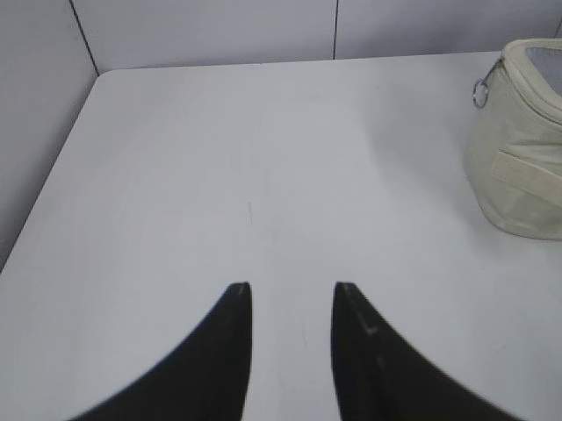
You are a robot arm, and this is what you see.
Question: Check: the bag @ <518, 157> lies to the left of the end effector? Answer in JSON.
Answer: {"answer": false}

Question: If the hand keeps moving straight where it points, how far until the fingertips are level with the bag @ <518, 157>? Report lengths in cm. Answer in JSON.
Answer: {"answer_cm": 29.2}

